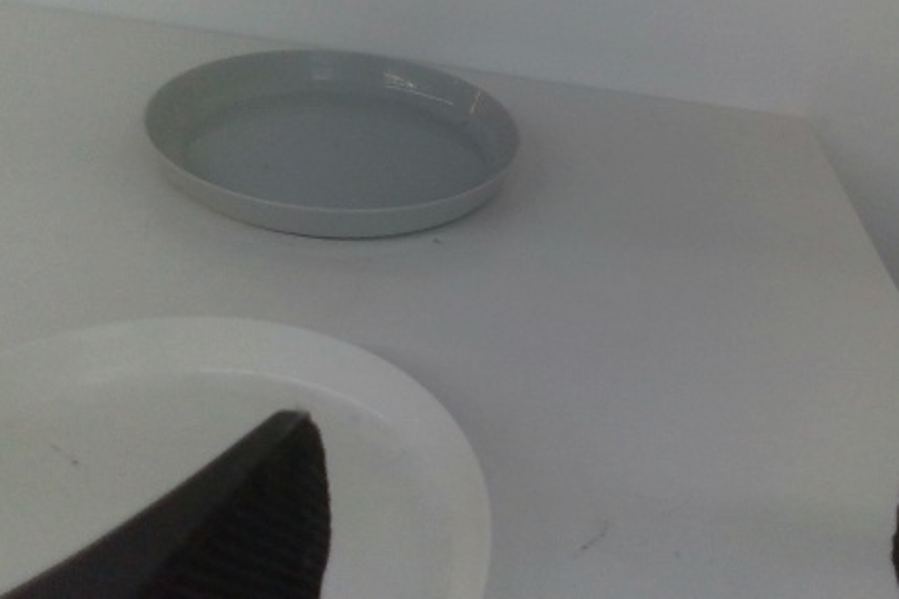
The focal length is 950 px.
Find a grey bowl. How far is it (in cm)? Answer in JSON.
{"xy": [334, 145], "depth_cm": 51.2}
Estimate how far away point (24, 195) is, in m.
0.422
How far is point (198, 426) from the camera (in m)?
0.321
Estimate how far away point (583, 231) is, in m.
0.481
